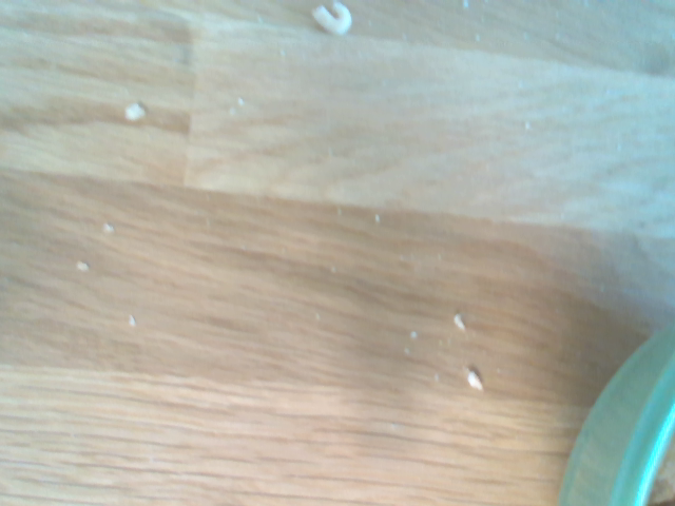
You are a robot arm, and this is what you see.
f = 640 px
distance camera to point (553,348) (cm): 18
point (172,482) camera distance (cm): 16
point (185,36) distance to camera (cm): 18
